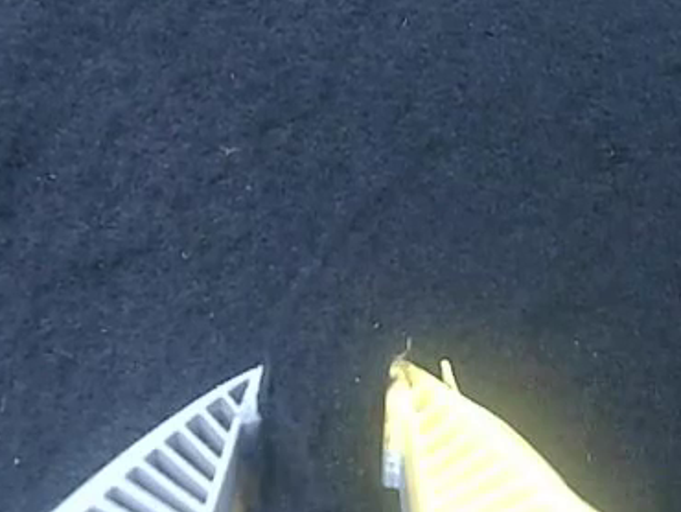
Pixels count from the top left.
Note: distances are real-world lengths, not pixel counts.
Point [138, 365] and point [234, 498] sit about 68 millimeters from each other.
Looking through the camera, point [138, 365] is about 178 millimeters away.
The z-distance from the camera to point [234, 498] is 117 millimeters.
As the crow flies, point [359, 157] to point [81, 326] is 77 millimeters.
In this image, the depth of point [146, 308] is roughly 184 millimeters.
Point [135, 321] sits 182 millimeters from the camera.
